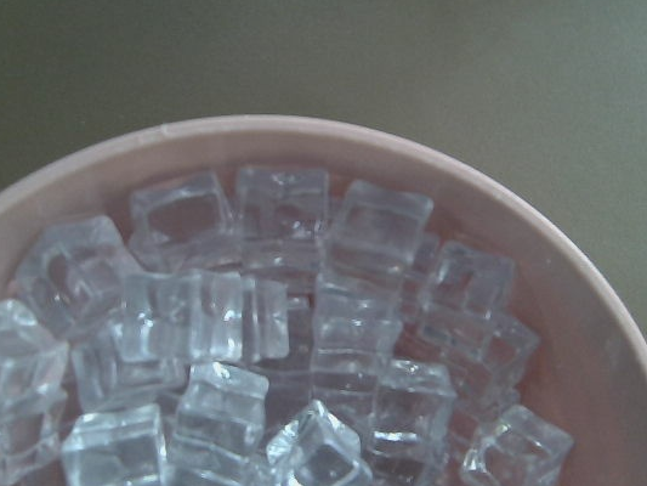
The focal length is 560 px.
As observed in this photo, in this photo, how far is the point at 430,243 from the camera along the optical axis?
0.503 ft

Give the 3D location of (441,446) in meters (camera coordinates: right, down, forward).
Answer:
(0.036, 0.062, 0.170)

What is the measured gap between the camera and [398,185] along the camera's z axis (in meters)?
0.142

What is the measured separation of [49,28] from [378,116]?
13.0 centimetres

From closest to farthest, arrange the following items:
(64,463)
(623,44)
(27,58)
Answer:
(64,463) < (27,58) < (623,44)

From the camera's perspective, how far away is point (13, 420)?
0.140m

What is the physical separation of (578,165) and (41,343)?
21.0cm

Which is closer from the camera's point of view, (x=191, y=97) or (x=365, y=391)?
(x=365, y=391)

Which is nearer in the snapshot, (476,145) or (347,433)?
(347,433)

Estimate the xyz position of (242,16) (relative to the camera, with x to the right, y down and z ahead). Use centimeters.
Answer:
(-3.2, -8.8, 21.9)

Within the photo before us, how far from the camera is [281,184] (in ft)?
0.480

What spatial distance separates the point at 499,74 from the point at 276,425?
6.46 inches

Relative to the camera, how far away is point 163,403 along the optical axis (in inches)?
5.95

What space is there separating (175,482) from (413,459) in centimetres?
7.1

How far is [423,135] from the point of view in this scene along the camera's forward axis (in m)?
0.228

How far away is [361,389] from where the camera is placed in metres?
0.163

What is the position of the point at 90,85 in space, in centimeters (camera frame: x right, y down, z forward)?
(-8.9, -6.0, 21.2)

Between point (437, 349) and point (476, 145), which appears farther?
point (476, 145)

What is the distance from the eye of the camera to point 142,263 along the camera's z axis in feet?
0.477

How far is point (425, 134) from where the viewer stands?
0.228 metres

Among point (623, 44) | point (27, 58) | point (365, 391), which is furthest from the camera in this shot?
point (623, 44)

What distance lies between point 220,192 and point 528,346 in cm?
9.9

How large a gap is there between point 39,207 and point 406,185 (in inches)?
3.39
